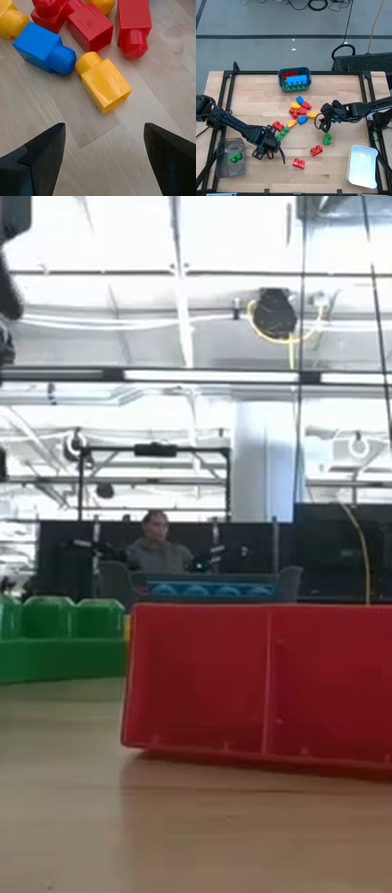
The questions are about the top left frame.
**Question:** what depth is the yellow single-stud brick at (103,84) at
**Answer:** 15.8 centimetres

